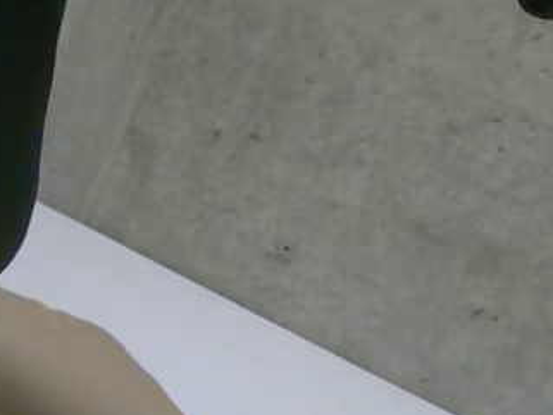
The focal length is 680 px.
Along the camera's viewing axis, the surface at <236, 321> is 27 inches out.
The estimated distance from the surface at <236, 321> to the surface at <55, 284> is 7 inches.
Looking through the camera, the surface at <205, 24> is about 27 inches away.
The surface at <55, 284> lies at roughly 25 inches from the camera.
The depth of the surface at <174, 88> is 28 inches.
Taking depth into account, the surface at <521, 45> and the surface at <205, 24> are 12 inches apart.
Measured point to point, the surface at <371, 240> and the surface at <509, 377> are 8 inches apart.
